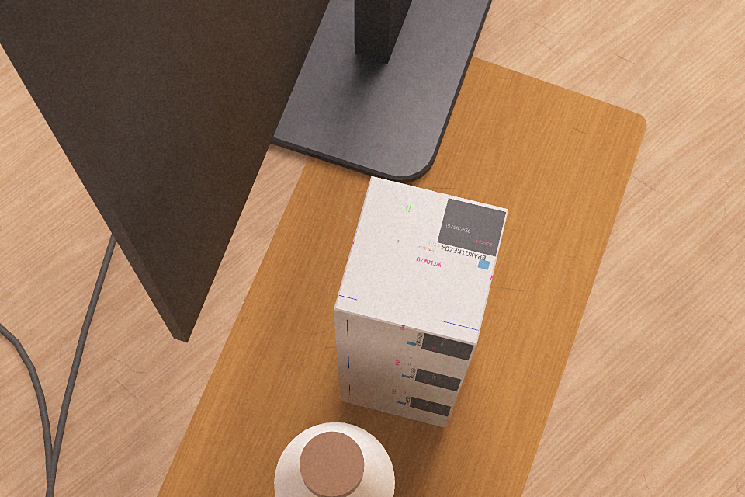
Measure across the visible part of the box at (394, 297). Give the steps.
Physical size ≈ 7.0 cm
Edge pixels: (340, 284), (482, 319)
Size in the image = √((482 − 340)² + (319 − 284)²) = 146 px
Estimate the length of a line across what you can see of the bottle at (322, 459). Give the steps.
Physical size ≈ 5.7 cm
Edge pixels: (278, 459), (389, 459)
Size in the image = 389 − 278 = 111 px
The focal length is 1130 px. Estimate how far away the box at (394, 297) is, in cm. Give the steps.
Distance = focal length × physical size ÷ size in the image = 1130 × 7.0 ÷ 146 = 54.2 cm
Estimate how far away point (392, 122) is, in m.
0.79
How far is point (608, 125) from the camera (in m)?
0.81
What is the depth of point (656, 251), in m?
0.78
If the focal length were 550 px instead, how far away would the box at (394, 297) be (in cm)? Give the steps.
Distance = focal length × physical size ÷ size in the image = 550 × 7.0 ÷ 146 = 26.4 cm
